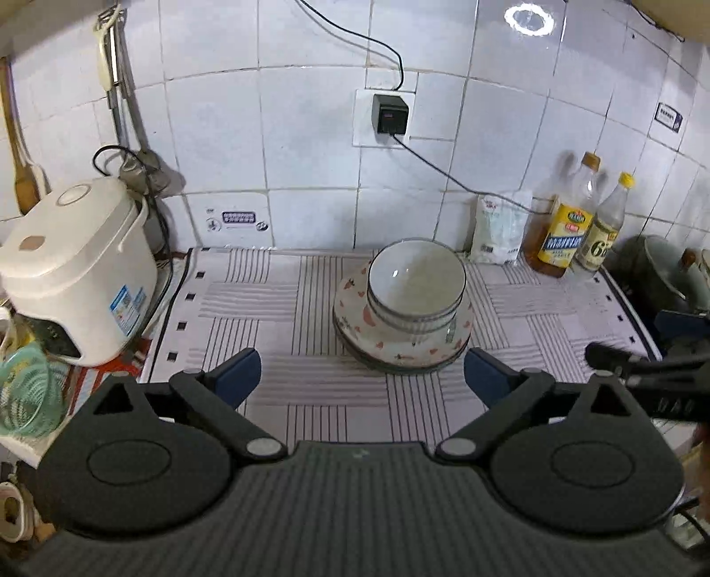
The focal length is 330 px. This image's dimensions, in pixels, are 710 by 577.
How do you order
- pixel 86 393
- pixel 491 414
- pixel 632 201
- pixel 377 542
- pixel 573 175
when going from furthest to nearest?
pixel 632 201 > pixel 573 175 > pixel 86 393 > pixel 491 414 > pixel 377 542

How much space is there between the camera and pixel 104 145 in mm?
397

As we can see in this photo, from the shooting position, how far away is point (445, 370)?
0.437 m

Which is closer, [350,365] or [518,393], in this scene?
[518,393]

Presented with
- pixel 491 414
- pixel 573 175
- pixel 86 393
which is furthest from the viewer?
pixel 573 175

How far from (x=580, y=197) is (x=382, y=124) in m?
0.384

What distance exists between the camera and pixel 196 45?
1.102 feet

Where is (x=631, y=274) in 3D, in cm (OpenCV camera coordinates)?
(67.0, -0.9, 61.0)

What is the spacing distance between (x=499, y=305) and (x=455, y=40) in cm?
43.0

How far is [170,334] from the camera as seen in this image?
44.1 centimetres

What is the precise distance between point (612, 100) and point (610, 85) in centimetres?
3.2

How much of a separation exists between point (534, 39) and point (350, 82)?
297mm

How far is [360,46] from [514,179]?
350 mm

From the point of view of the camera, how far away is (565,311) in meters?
0.534

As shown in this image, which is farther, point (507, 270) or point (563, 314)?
point (507, 270)

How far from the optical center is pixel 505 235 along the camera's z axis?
549 millimetres

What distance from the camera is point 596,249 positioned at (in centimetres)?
55.1

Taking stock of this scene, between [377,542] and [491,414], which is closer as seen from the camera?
[377,542]

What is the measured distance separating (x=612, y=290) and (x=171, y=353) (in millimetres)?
862

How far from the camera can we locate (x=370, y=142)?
474 mm

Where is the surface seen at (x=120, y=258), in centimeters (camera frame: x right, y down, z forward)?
(-31.9, -2.7, 36.5)

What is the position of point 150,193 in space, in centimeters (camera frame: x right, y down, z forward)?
(-32.3, -13.2, 43.3)

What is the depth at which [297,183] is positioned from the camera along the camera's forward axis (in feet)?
1.690
